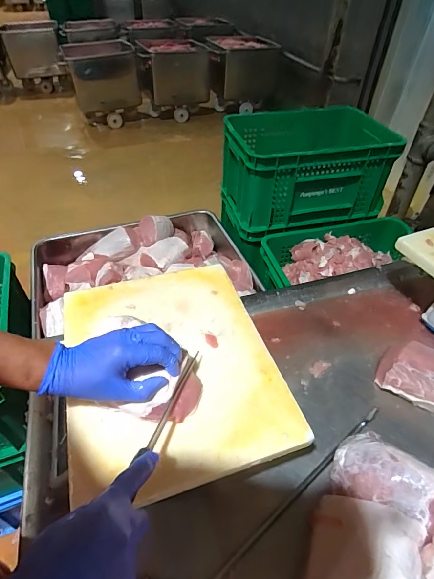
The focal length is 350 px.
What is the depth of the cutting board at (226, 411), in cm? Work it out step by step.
Edges: (67, 435), (314, 435)
Real size: about 38.6 cm
Size in pixels = 314 - 67 = 247 px
Depth = focal length * real size / size in pixels = 350 * 38.6 / 247 = 54.7 cm
